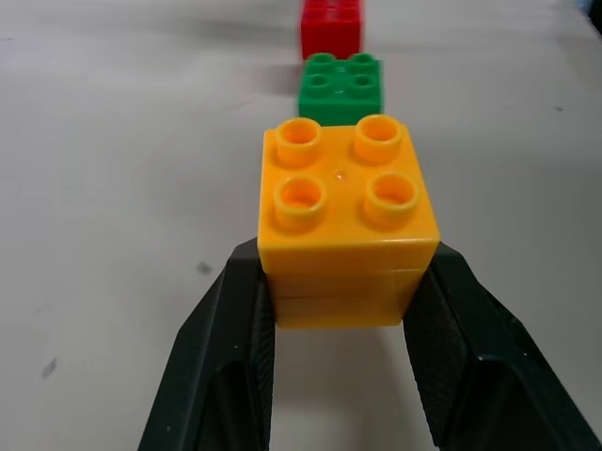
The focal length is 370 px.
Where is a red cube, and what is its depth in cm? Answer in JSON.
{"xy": [331, 26], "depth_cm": 17.4}
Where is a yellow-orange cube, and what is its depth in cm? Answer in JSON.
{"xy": [348, 216], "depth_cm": 7.0}
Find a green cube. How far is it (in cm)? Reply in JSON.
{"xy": [340, 86], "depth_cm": 13.7}
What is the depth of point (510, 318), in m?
0.063
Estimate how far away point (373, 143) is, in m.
0.075
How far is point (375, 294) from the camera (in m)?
0.078
